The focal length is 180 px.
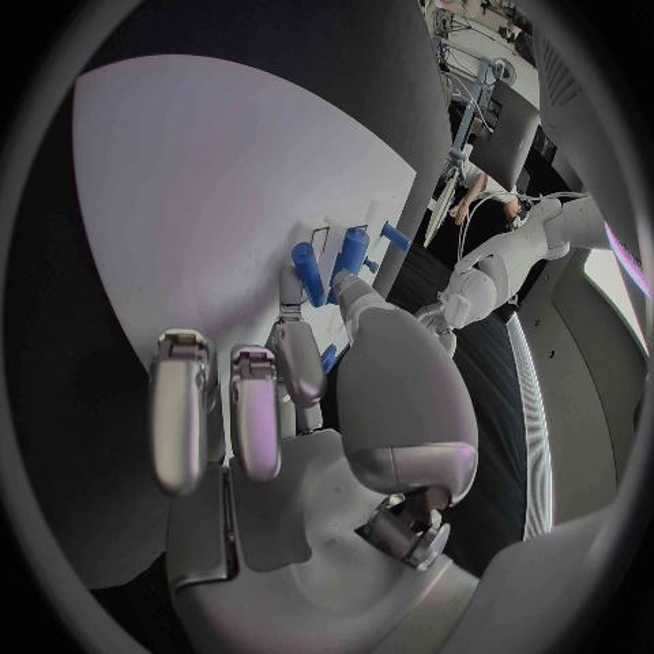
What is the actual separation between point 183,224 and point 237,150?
35mm

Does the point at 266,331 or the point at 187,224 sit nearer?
the point at 187,224

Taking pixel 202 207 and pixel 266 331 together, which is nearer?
pixel 202 207

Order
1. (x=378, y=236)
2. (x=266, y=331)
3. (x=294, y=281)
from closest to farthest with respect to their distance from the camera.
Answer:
(x=294, y=281), (x=266, y=331), (x=378, y=236)

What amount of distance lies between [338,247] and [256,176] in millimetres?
87

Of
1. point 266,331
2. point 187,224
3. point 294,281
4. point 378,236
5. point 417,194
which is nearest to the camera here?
point 187,224

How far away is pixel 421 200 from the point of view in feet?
1.365

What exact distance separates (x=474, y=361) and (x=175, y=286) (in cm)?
188.2

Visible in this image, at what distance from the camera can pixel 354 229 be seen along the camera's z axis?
0.151 metres

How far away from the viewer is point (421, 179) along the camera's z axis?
323mm

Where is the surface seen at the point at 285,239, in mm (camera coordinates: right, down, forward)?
(-25, -47, 118)

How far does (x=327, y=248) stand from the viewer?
14.3cm

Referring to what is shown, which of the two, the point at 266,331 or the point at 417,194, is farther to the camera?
the point at 417,194

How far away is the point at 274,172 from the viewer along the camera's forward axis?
84 mm

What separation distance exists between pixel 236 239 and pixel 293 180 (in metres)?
0.045

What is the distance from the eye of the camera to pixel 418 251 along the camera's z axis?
6.556ft

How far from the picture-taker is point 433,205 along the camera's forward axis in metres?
1.130

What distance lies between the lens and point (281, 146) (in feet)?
0.256

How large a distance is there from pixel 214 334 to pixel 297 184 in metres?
0.092

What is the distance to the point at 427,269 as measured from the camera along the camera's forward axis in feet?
6.031

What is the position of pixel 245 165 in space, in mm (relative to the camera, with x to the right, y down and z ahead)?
(-36, -61, 70)

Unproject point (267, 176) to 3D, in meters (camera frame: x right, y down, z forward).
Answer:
(-0.029, -0.063, 0.082)
